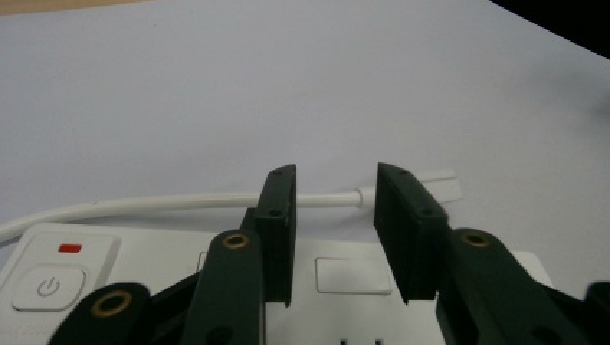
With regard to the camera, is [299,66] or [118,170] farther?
[299,66]

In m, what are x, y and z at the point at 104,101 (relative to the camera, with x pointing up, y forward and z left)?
(0.045, 0.194, 0.126)

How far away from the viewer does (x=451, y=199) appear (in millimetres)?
151

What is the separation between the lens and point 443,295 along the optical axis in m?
0.07

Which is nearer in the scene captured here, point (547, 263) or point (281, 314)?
point (281, 314)

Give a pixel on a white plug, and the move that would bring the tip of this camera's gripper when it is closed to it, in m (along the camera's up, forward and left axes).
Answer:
(438, 181), offset (0.003, 0.037, -0.055)

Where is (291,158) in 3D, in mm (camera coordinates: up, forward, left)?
(8, 190, 9)

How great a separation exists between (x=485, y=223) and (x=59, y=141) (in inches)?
9.66

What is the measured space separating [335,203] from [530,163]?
17.3 cm

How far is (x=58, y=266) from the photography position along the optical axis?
10.2 cm

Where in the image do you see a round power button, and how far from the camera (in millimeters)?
(46, 285), 98 millimeters

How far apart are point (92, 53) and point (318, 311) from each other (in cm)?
23.6

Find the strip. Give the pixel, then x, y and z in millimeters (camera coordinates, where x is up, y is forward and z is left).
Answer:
(338, 278), at (-40, 119, -13)

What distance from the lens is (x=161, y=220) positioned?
150 mm

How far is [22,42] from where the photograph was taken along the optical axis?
0.22 meters

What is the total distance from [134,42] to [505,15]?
0.48m

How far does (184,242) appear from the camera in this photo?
119 mm

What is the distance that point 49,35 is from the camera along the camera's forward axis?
22.9 centimetres

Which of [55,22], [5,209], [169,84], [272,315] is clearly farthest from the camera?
[55,22]

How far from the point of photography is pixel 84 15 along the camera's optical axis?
0.26m
